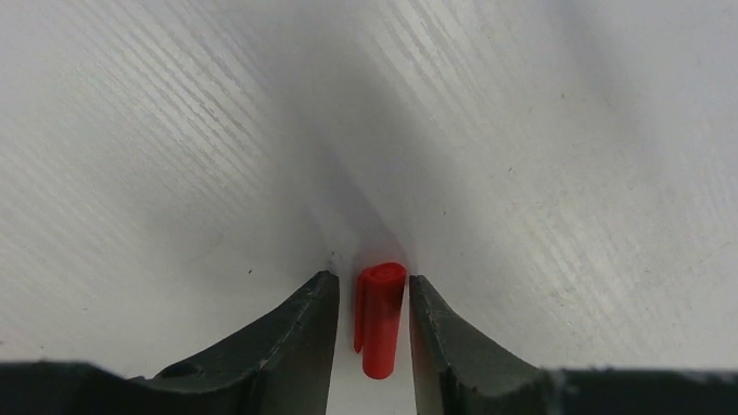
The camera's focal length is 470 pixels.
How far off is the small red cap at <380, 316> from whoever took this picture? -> That's 15.1 centimeters.
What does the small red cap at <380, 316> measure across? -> My estimate is 1.5 centimeters.
